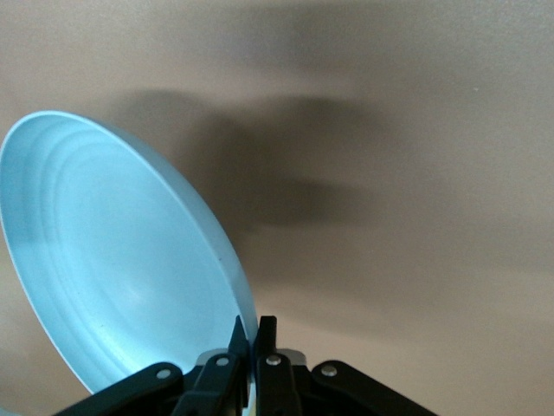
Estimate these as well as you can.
The 3D distance between the surface at (238, 29) and the light blue plate at (121, 260) comes to 16 centimeters.
The distance from the camera to the light blue plate at (121, 260) is 20 centimeters.
Ranking the surface at (265, 398) and the surface at (238, 29) by depth, the farther comes out as the surface at (238, 29).
Out of the surface at (509, 237) and the surface at (486, 354), closest to the camera is the surface at (509, 237).
The additional distance from the camera to the surface at (40, 312), beyond the surface at (415, 73), is 3 centimeters.
In this image, the depth of the surface at (534, 106) is roughly 18 centimeters.
The Euclidean distance from the surface at (486, 354) to the surface at (509, 237) measures 11 centimeters.
